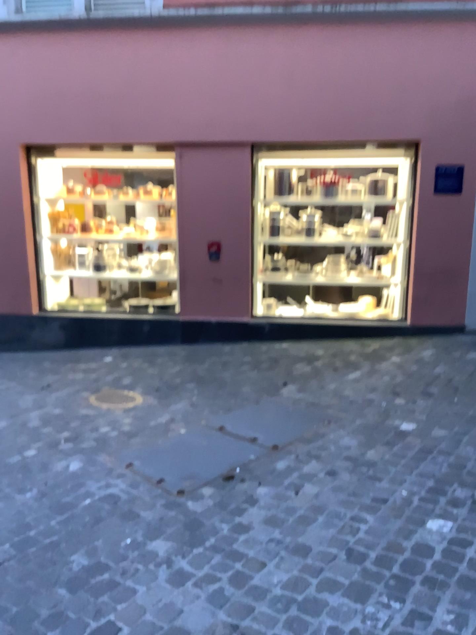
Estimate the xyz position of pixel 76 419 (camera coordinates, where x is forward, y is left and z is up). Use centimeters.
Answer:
(386, 116, -79)

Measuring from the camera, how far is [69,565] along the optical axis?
2105 millimetres

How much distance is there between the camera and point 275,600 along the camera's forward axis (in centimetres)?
182

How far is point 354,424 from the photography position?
3455mm

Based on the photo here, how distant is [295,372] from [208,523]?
2552 millimetres

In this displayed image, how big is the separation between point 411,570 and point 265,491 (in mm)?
863

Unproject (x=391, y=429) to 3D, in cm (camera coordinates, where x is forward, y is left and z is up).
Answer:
(332, -97, -74)

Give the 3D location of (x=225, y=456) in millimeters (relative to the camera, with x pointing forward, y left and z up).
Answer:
(3094, 66, -848)

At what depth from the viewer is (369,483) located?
8.62 feet

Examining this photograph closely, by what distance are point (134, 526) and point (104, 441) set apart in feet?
3.65

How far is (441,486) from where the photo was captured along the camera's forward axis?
2.55 m

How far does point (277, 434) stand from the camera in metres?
3.38

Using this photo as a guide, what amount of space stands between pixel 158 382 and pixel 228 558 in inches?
109

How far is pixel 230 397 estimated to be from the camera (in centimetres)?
422

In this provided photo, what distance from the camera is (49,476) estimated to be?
9.62 feet

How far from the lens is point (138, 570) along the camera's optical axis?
6.72 feet
